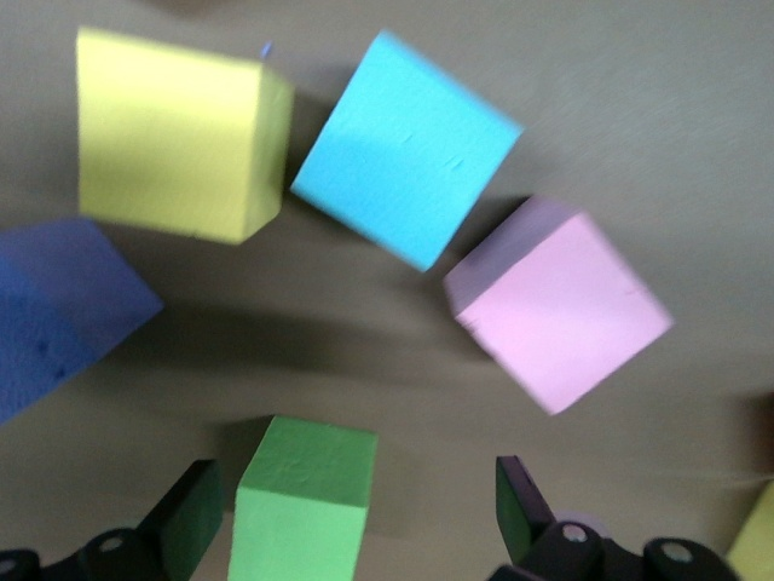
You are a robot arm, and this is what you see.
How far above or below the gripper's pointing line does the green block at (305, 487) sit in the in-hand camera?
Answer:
down 3.8 centimeters
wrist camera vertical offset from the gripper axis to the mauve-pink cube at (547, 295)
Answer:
up 5.6 centimeters
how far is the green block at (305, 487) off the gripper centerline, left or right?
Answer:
left 2.8 centimeters
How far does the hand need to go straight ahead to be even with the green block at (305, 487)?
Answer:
approx. 5.1 centimeters
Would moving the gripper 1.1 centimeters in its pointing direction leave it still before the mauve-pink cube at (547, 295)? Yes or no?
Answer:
yes
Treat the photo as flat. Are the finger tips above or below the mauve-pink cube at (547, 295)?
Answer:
below
